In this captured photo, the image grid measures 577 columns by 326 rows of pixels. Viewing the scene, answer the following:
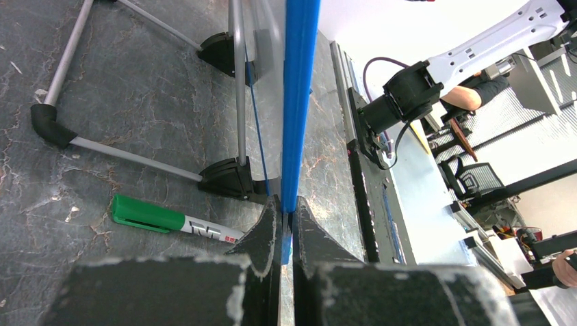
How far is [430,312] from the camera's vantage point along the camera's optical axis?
1.17 inches

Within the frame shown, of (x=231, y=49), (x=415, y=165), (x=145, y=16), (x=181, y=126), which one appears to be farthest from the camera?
(x=415, y=165)

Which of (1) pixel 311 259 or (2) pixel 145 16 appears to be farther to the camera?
(2) pixel 145 16

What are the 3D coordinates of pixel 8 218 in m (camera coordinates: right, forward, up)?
(-0.125, 0.133, -0.025)

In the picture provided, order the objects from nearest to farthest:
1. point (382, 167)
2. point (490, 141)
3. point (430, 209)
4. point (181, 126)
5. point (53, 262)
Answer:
1. point (53, 262)
2. point (181, 126)
3. point (382, 167)
4. point (430, 209)
5. point (490, 141)

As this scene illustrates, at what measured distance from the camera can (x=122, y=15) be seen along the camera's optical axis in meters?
0.25

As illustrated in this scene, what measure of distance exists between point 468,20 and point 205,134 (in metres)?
0.81

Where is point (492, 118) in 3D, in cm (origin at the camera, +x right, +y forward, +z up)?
(276.4, 394.2, 60.3)

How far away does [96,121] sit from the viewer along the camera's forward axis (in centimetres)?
18.5

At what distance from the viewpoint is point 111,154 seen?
18.1 centimetres

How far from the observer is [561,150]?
11.468ft

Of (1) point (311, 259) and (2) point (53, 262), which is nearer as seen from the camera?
(1) point (311, 259)

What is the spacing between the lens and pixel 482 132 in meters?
3.99

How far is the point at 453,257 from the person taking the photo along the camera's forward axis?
0.64 metres

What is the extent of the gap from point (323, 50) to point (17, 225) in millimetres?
624

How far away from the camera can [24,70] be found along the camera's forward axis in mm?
169

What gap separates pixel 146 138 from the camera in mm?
207

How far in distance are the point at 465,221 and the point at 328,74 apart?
0.65m

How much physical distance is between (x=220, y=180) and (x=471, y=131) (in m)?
4.12

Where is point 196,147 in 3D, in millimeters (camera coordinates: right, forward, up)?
(-74, 237, 13)

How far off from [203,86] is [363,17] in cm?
61.0

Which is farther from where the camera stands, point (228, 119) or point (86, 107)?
point (228, 119)

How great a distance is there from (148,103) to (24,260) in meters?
0.13
